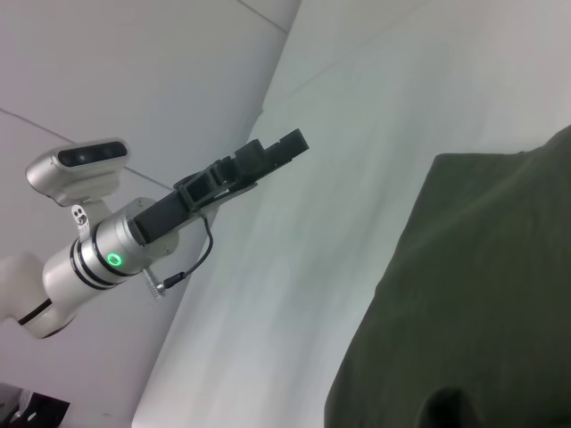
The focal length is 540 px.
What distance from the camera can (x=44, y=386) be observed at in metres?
0.932

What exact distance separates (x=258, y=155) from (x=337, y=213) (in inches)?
6.35

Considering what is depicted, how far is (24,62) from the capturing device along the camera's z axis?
3.102 ft

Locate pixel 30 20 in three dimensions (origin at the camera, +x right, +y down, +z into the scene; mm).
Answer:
(-452, -344, 950)

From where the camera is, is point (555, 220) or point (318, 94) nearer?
point (555, 220)

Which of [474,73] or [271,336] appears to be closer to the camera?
[474,73]

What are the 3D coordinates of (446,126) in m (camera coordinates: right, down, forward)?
(0.132, -0.077, 0.460)

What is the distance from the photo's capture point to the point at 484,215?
299mm

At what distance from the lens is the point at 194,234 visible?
3.519ft

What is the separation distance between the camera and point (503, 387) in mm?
256

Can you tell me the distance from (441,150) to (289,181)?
314mm

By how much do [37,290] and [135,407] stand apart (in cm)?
49.0

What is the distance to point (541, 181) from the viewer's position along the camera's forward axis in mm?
272

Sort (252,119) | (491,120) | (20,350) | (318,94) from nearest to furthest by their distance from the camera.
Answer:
(491,120)
(318,94)
(20,350)
(252,119)

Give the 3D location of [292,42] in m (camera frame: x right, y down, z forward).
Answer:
(0.003, -0.338, 1.047)

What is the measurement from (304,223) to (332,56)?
0.296m

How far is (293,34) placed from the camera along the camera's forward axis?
3.462 ft

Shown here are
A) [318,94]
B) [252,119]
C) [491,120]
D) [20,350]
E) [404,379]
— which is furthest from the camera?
[252,119]

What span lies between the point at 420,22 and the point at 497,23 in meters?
0.139

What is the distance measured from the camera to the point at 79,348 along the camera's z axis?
0.964 meters

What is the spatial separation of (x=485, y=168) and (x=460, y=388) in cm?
13.9

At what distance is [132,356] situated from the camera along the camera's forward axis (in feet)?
3.268

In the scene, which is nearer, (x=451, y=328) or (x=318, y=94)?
(x=451, y=328)
